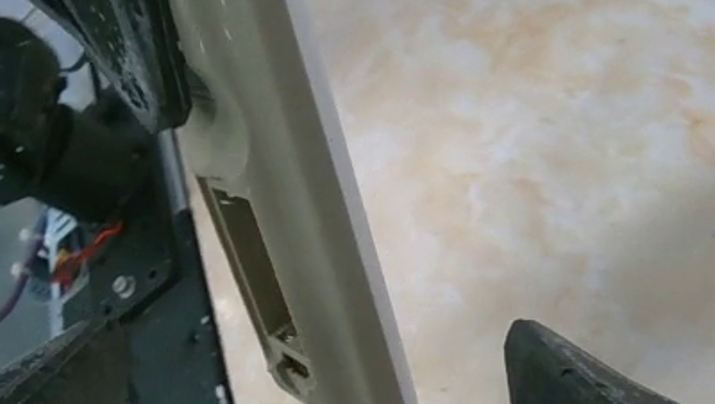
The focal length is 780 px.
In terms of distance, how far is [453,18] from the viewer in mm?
399

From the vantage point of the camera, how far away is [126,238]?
0.48 m

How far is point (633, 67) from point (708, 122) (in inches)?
1.69

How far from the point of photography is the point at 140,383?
419 millimetres

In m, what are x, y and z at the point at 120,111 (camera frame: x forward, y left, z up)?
(0.545, 0.168, 0.064)

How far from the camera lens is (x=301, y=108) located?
0.15 m

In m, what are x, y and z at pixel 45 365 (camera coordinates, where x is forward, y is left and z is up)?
(0.112, 0.046, -0.024)

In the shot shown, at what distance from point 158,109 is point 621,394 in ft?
0.33

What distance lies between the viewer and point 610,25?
1.122ft

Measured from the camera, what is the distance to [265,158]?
0.15 meters

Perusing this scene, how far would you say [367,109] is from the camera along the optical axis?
1.350 feet

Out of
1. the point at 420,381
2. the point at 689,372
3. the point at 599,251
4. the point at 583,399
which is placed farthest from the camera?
the point at 420,381

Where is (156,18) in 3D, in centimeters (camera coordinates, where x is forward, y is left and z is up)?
(14.6, 3.8, 3.5)

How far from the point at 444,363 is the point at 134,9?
8.71 inches

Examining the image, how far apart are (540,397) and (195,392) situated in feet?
1.00

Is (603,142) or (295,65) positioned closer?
(295,65)

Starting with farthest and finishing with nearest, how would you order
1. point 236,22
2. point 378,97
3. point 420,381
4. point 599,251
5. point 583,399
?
point 378,97 > point 420,381 > point 599,251 > point 236,22 > point 583,399

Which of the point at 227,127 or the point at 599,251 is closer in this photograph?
the point at 227,127

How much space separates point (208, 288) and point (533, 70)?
8.29 inches

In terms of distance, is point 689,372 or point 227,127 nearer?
point 227,127

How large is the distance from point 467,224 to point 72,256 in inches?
11.58

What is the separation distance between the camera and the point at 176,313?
43.3 centimetres

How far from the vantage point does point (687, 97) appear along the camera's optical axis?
1.006 feet
